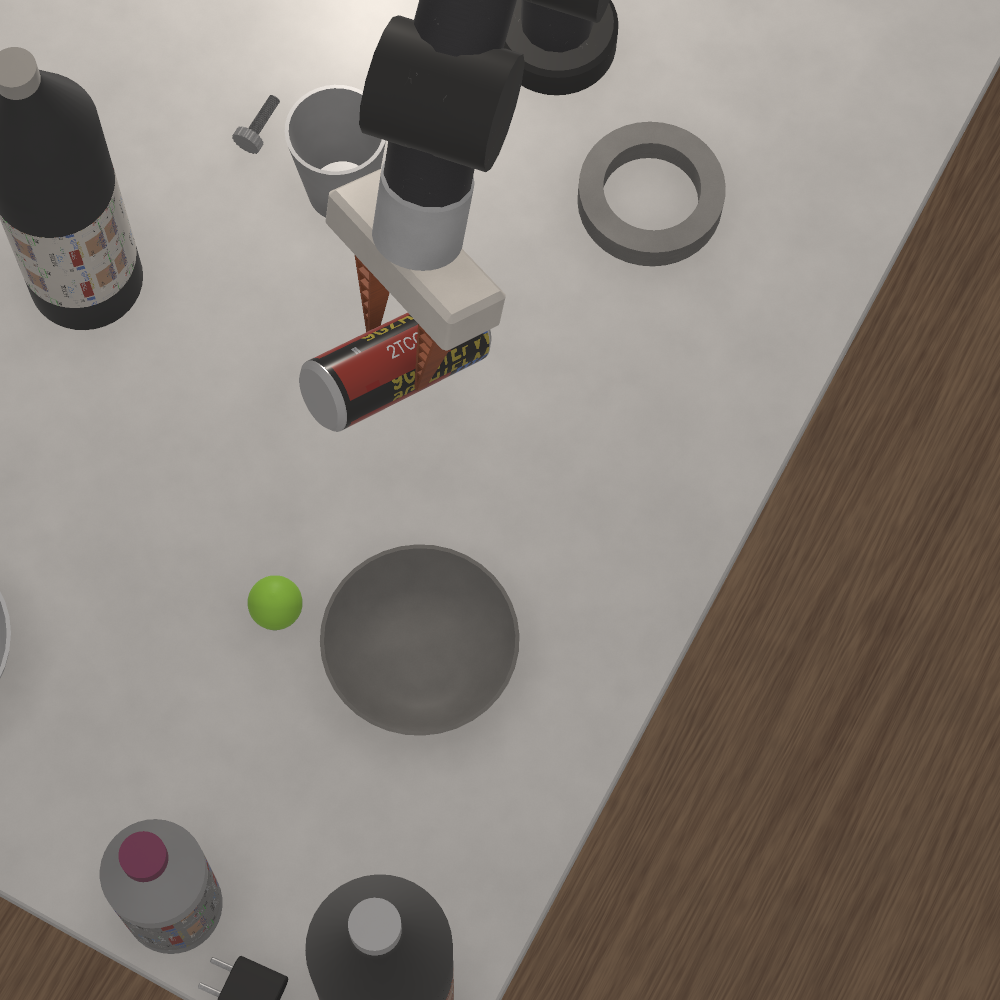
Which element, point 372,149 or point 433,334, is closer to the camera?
point 433,334

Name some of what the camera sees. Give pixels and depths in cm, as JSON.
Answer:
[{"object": "can", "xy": [374, 373], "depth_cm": 158.1}, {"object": "cup", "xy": [330, 142], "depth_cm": 180.2}]

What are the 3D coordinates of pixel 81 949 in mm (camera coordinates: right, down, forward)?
(-411, 442, 2282)

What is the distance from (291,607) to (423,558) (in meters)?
0.102

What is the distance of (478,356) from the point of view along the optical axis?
163.5cm

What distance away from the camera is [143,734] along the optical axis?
5.466 feet

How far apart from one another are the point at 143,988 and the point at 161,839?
0.829 metres

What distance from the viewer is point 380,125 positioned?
1.407 m

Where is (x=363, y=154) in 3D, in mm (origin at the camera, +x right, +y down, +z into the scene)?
(-106, -269, 1807)

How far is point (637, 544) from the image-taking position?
172.3cm

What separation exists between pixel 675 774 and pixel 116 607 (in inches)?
32.40

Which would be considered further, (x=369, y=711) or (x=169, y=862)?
(x=369, y=711)

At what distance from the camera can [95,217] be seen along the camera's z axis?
5.357ft

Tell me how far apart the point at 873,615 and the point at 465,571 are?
2.762 feet

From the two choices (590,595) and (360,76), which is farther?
(360,76)

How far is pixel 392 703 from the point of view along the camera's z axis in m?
1.669

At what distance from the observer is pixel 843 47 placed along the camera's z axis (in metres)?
1.874

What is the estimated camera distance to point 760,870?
232.0cm
